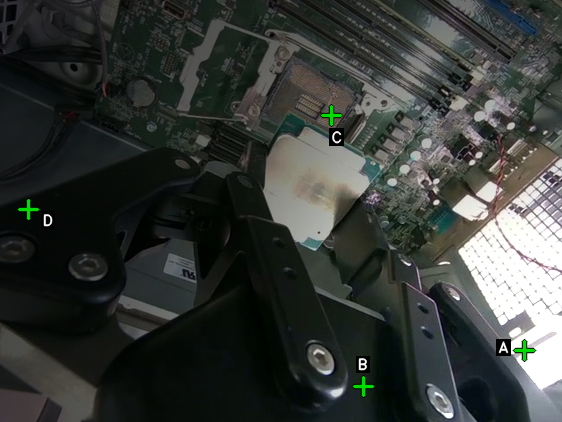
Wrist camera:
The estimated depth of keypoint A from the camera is 21.0 centimeters.
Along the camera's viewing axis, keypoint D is 6.6 centimeters out.
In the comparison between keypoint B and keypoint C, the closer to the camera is keypoint B.
